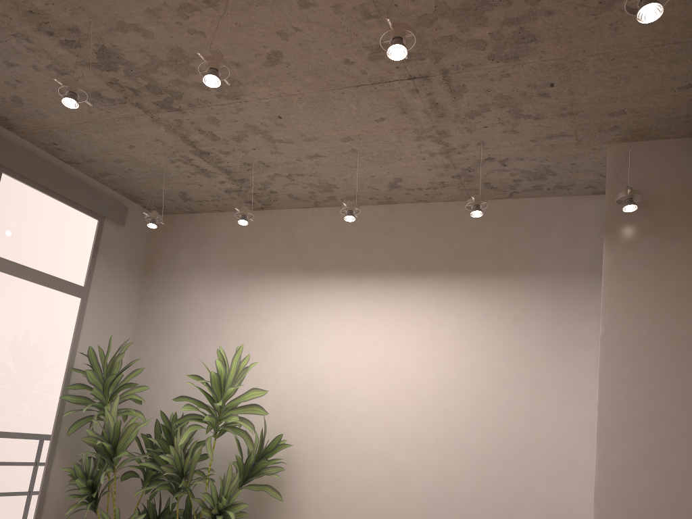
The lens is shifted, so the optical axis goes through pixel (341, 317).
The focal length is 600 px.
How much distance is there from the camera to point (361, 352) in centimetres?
456

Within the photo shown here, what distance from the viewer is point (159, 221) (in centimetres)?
462

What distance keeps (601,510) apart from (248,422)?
2344 mm

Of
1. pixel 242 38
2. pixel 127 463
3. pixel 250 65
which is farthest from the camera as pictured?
pixel 127 463

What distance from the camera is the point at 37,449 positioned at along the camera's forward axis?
461 centimetres

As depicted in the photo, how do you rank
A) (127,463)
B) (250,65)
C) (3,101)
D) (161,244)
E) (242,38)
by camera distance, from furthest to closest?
1. (161,244)
2. (127,463)
3. (3,101)
4. (250,65)
5. (242,38)

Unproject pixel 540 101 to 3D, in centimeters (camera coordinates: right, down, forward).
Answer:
(105, -114, 316)

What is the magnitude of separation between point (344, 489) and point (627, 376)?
215cm

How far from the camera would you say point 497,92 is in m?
3.13

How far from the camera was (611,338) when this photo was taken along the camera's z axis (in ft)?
10.6

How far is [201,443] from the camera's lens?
4510 millimetres

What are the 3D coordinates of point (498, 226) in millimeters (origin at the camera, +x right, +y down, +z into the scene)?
(1148, -664, 4369)

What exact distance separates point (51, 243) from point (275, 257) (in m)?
1.76

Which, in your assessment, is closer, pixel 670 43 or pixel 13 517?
pixel 670 43

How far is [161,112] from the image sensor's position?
12.4 feet

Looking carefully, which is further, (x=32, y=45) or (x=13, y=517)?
(x=13, y=517)

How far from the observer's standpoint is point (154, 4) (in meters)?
2.79

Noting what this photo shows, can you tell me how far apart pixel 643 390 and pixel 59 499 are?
4.36 m

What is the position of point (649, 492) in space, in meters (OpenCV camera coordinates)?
(1.55, 0.88, 2.99)

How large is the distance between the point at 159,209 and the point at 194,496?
103 inches

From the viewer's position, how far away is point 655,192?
3314 millimetres

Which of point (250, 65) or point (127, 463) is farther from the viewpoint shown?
point (127, 463)

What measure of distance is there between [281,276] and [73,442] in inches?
86.6
